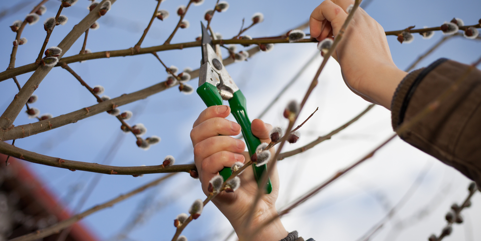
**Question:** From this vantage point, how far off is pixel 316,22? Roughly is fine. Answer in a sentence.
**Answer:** Pixel 316,22 sits 347 millimetres from the camera.

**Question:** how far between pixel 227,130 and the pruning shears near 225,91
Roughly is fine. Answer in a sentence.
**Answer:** Measured point to point, pixel 227,130 and the pruning shears near 225,91 are 56 millimetres apart.

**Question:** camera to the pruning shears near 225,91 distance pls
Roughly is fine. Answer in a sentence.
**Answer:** The scene depth at the pruning shears near 225,91 is 354 millimetres.

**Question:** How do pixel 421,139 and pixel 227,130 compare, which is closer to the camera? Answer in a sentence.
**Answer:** Looking at pixel 421,139 and pixel 227,130, what sits nearer the lens is pixel 421,139.

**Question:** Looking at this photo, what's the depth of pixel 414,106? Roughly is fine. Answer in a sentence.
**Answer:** The camera is separated from pixel 414,106 by 223 millimetres.

